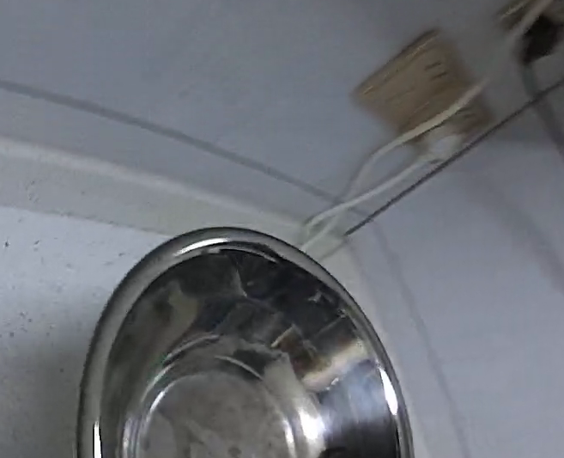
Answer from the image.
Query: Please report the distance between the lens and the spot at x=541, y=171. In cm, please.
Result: 46.1
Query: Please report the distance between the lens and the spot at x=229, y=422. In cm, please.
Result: 16.2
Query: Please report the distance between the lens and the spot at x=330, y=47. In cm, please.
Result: 33.1
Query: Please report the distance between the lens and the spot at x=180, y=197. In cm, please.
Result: 38.6
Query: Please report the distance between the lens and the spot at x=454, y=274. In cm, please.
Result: 50.0
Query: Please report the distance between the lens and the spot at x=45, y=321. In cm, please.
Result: 28.9
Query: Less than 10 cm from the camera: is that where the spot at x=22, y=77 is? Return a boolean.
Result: false
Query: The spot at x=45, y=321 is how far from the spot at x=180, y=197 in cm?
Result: 14.1
